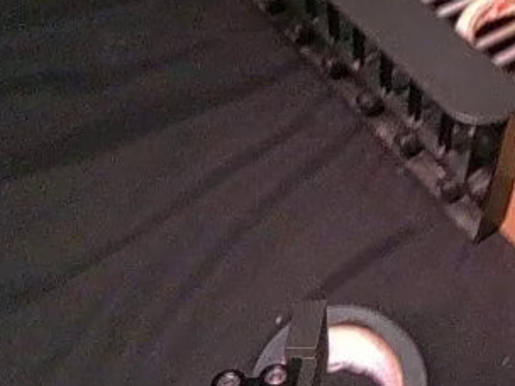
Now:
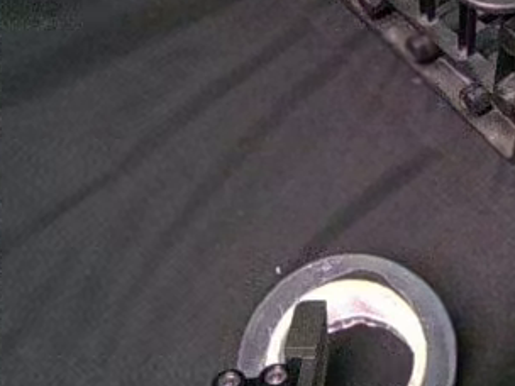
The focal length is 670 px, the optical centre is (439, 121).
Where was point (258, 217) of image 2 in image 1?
[263, 275]
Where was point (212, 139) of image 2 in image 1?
[227, 207]
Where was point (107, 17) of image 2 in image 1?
[140, 98]
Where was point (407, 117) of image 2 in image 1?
[391, 200]
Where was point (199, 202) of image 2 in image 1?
[214, 259]
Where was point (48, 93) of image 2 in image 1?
[86, 159]
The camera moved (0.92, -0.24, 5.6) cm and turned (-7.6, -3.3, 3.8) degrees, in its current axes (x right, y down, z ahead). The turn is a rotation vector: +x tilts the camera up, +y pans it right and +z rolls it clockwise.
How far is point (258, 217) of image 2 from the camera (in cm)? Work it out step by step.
Same point in image 1: (263, 275)
Lens distortion: small
Corrected for the turn = (263, 275) rotated by (7.6, 3.3, -3.8) degrees = (314, 192)
Shift in x = 314 - 258 = 56 px
Pixels from centre = 314 - 439 = -125 px
Depth = (focal length * move right - pixels from centre * move ahead) / shift = (670 * 0.92 - (-125) * 5.6) / 56 = (616.4 - (-700)) / 56 = 1316.4 / 56 = 23.5 cm
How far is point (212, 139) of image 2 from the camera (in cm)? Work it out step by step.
Same point in image 1: (227, 207)
Lens distortion: small
Corrected for the turn = (227, 207) rotated by (7.6, 3.3, -3.8) degrees = (274, 129)
Shift in x = 274 - 212 = 62 px
Pixels from centre = 274 - 439 = -165 px
Depth = (focal length * move right - pixels from centre * move ahead) / shift = (670 * 0.92 - (-165) * 5.6) / 62 = (616.4 - (-924)) / 62 = 1540.4 / 62 = 24.8 cm
